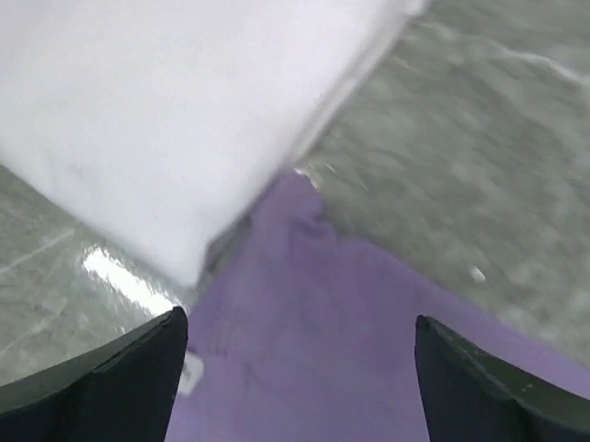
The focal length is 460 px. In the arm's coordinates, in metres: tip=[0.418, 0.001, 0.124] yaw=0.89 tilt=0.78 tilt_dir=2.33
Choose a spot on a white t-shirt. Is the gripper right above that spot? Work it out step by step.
White t-shirt: pixel (144, 92)
Where the gripper would land: (285, 280)
Offset right in the picture ≈ -0.066 m
Offset up in the picture ≈ 0.092 m
Picture right, in the arm's axes = (cos(yaw), sin(yaw)) = (cos(0.89), sin(0.89)) = (0.629, 0.777)
Picture up, in the arm's axes = (-sin(yaw), cos(yaw)) = (-0.777, 0.629)
Move = offset right * picture right + offset up * picture up = -0.066 * (0.629, 0.777) + 0.092 * (-0.777, 0.629) = (-0.113, 0.007) m
New position = tip + move = (0.418, 0.001) + (-0.113, 0.007) = (0.305, 0.008) m
Distance to move = sqrt((-0.113)^2 + 0.007^2) = 0.113 m
Lined up (within 0.02 m)? 0.113 >= 0.02, so no
